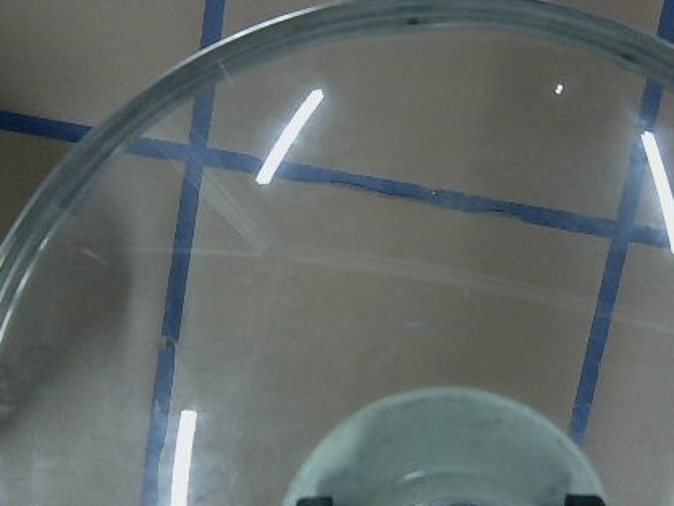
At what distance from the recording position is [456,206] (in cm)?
40.4

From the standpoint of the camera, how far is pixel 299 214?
41.0cm

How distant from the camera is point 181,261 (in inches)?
15.99

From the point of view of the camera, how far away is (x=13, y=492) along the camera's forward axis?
0.661 ft

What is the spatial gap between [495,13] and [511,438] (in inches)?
4.15

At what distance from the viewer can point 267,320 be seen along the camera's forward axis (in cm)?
41.8

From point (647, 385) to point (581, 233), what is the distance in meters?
0.097

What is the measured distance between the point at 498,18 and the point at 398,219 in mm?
225

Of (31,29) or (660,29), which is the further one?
(31,29)

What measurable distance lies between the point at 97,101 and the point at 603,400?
1.064 ft

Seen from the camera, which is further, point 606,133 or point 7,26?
point 7,26

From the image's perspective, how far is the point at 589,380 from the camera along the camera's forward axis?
416 millimetres

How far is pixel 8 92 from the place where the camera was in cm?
41.1

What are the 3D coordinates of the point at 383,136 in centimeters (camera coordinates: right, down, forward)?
(2.5, -6.1, 39.4)

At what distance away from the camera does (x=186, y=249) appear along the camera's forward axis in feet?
1.329

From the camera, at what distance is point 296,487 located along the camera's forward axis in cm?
16.1

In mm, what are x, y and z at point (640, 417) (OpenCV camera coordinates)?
(174, 94, 414)

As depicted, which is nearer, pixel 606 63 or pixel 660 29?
pixel 606 63

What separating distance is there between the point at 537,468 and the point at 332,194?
274 millimetres

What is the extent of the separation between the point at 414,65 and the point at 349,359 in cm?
16.2

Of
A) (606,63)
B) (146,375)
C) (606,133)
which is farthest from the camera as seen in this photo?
(146,375)

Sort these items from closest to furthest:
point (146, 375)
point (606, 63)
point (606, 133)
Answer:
point (606, 63), point (606, 133), point (146, 375)

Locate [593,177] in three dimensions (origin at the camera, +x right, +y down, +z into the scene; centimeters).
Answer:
(13.7, -4.1, 38.9)
